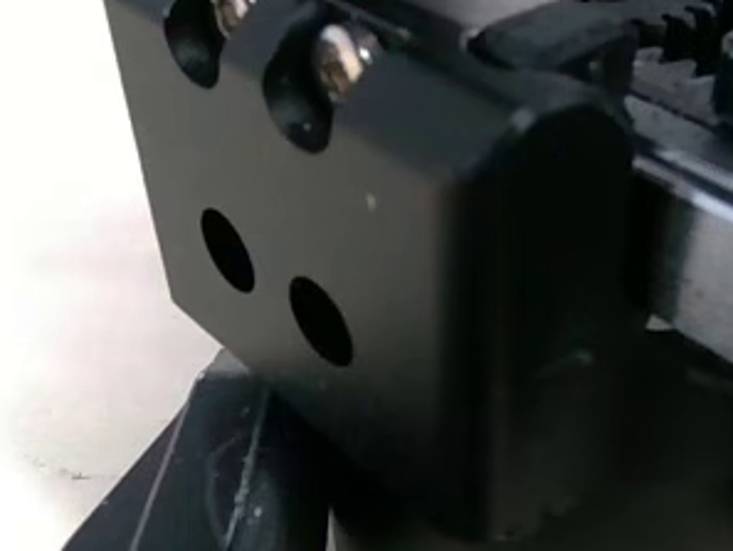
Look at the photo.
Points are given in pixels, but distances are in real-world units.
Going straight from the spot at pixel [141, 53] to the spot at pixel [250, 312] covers 0.019 metres.
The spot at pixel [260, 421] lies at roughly 0.071 metres from the camera.
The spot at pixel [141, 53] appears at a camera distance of 0.067 metres.
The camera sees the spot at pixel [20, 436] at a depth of 0.118 metres.
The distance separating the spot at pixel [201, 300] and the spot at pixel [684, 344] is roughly 0.035 metres.
